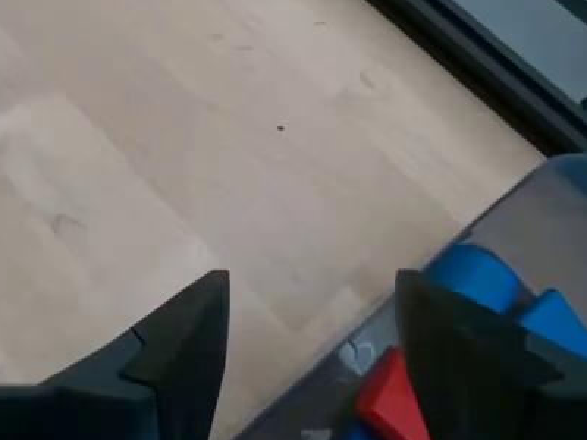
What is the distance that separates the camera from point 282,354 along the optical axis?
0.685ft

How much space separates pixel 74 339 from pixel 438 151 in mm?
193

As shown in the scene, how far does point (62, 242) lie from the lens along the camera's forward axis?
0.689ft

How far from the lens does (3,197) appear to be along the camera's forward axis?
212mm

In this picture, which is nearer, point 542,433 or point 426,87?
point 542,433

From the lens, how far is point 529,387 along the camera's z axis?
0.06 m

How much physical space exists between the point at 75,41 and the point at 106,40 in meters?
0.02

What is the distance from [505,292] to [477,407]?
14.7 centimetres

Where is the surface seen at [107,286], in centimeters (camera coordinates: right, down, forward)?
(-8.3, 3.0, 20.7)

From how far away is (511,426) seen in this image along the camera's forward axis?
66 mm

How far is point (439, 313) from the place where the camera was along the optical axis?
8.5cm

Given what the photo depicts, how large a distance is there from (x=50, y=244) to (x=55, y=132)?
0.06m

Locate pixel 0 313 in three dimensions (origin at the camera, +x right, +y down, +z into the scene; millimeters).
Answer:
(-127, 40, 199)

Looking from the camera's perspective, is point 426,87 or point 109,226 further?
point 426,87

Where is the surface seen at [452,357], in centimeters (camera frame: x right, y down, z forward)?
(2.6, 2.3, 8.1)

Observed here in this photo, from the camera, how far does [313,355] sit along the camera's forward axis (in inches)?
8.27

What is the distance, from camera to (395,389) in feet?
0.58

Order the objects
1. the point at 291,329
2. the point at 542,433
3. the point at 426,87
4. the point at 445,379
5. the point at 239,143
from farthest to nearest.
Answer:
the point at 426,87 → the point at 239,143 → the point at 291,329 → the point at 445,379 → the point at 542,433

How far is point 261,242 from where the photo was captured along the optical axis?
0.724 feet

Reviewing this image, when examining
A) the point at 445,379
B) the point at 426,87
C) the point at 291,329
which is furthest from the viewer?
the point at 426,87

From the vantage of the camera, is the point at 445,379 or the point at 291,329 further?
the point at 291,329

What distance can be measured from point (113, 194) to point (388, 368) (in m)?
0.14

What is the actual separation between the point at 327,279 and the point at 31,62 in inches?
7.21
